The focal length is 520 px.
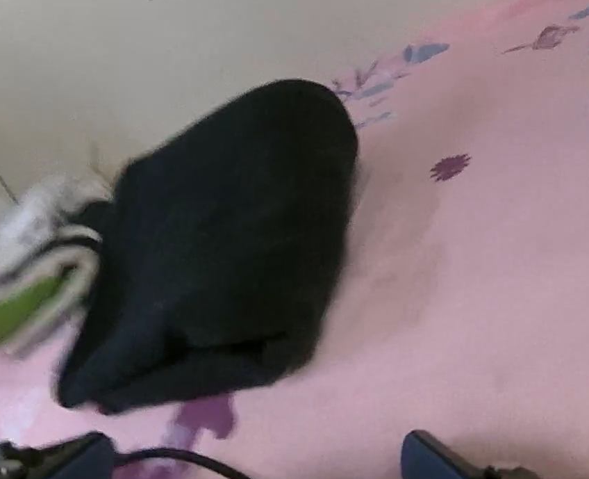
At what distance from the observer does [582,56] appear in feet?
0.97

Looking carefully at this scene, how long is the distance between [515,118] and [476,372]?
18.0 cm

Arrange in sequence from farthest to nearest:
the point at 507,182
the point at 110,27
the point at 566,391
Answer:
the point at 110,27 → the point at 507,182 → the point at 566,391

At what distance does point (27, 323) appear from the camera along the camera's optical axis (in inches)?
19.51

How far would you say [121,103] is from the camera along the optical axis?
2.243ft

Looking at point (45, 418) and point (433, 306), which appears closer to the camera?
point (433, 306)

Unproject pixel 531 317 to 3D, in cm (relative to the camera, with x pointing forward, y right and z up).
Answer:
(16.2, 8.1, -2.4)

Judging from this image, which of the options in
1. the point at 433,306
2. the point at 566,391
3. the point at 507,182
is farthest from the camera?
the point at 507,182

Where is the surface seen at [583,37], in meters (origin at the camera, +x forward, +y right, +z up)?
(0.322, 0.214, 0.158)

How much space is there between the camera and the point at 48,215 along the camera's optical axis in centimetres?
49.3

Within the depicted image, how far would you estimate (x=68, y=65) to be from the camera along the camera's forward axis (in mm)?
662

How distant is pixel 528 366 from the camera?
0.15 m

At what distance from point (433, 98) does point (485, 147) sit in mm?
129

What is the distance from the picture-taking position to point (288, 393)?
0.20 metres

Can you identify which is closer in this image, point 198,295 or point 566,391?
point 566,391

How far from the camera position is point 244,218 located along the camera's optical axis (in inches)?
9.91

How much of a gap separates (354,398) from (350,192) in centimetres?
14.0

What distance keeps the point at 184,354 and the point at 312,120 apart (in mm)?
151

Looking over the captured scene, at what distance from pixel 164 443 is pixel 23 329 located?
0.35 meters

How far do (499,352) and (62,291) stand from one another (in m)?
0.46

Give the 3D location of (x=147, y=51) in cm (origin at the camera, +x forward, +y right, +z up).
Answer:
(62.0, -18.4, 24.8)

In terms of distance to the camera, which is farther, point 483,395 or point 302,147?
point 302,147

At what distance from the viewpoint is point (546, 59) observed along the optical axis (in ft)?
1.06
